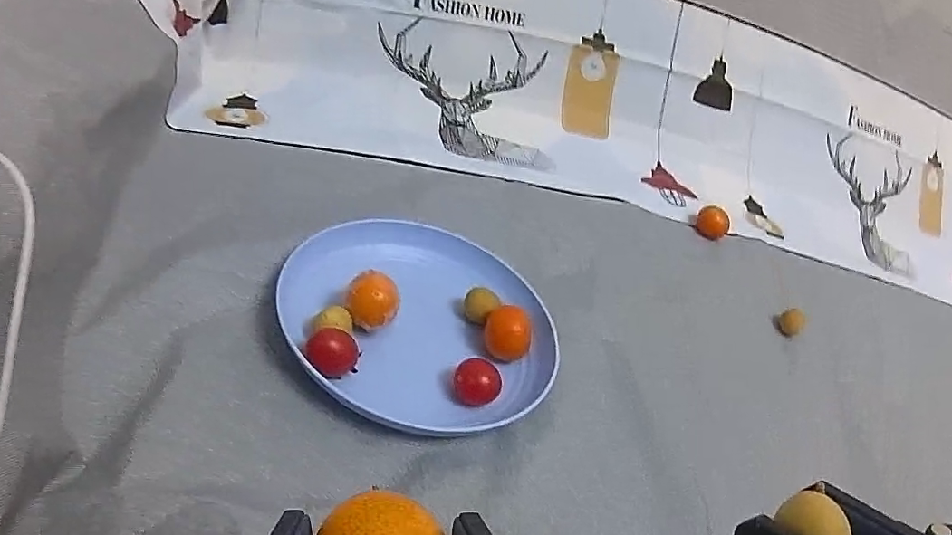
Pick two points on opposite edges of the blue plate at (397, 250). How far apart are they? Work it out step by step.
Actual size ≈ 19.8 cm
Edges: (275, 282), (556, 376)
Size in the image = √((556 − 275)² + (376 − 282)²) = 296 px
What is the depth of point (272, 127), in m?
0.614
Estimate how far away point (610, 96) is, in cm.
71.3
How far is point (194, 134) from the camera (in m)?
0.577
